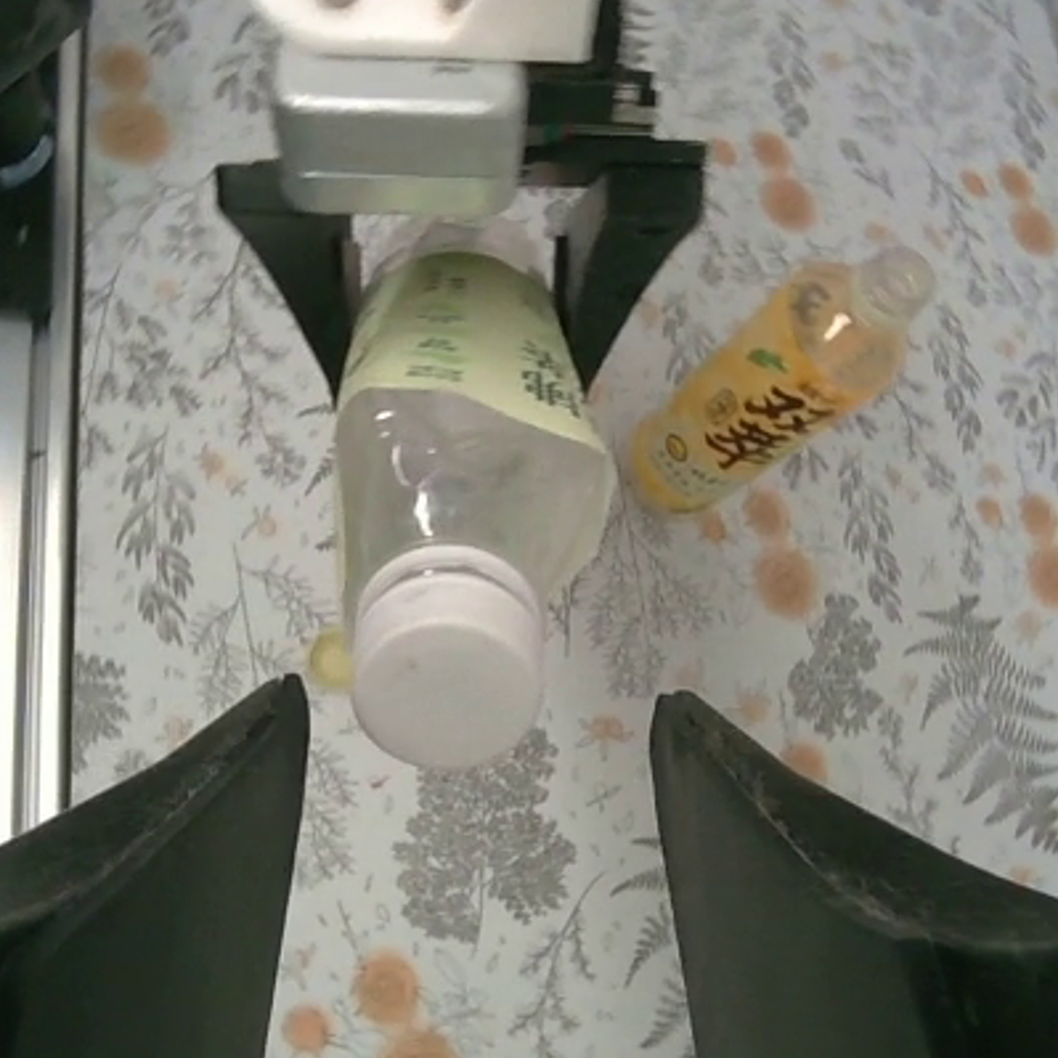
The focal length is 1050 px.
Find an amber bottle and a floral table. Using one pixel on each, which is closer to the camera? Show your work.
Amber bottle: at (772, 401), depth ≈ 45.5 cm
Floral table: at (910, 741), depth ≈ 59.0 cm
Depths: 45.5 < 59.0
Answer: amber bottle
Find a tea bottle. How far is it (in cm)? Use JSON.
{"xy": [460, 449], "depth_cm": 18.4}
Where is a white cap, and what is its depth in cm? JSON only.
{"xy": [446, 682], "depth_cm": 15.8}
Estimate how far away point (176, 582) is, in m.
0.498
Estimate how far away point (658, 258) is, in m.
0.250
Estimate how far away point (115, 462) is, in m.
0.506
